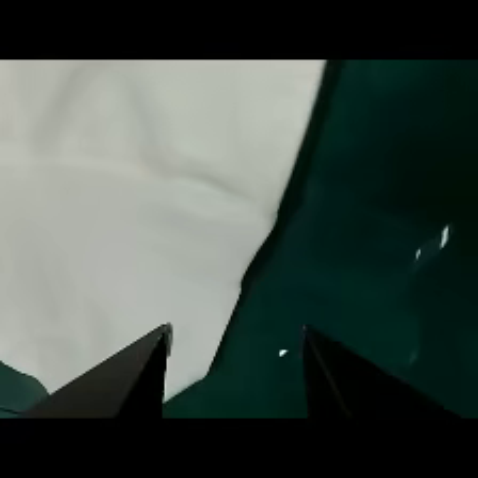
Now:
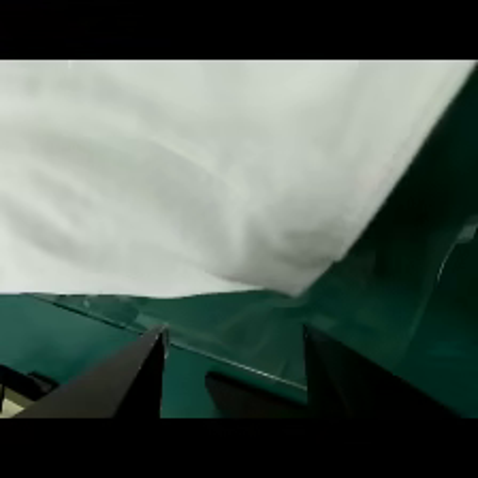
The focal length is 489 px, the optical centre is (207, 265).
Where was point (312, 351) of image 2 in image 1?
on the gripper
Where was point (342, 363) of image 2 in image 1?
on the gripper
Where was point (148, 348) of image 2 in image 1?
on the gripper
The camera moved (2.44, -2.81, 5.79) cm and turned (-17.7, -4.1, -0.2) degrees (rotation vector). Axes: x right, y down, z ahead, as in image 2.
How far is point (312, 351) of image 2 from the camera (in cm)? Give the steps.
Same point in image 1: it moves with the camera, so can't triangulate
Depth: about 14.8 cm
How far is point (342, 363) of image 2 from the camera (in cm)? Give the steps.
Same point in image 1: it moves with the camera, so can't triangulate
Depth: about 13.0 cm
